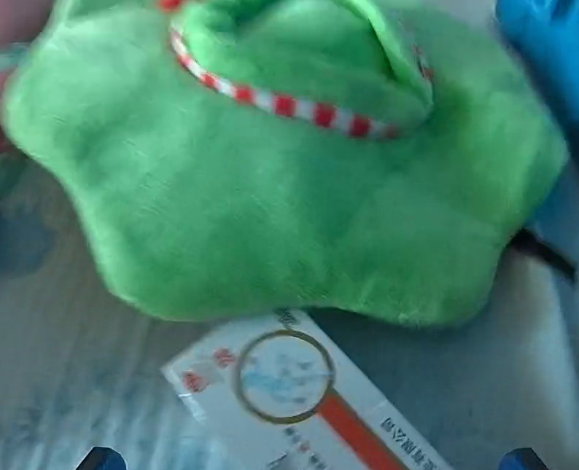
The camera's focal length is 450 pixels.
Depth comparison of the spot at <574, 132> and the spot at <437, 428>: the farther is the spot at <574, 132>.
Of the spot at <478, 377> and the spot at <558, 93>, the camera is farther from the spot at <558, 93>.
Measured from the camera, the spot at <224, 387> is one hundred nine millimetres away.
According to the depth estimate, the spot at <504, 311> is one hundred thirty-seven millimetres from the camera.
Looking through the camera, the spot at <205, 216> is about one hundred sixteen millimetres away.
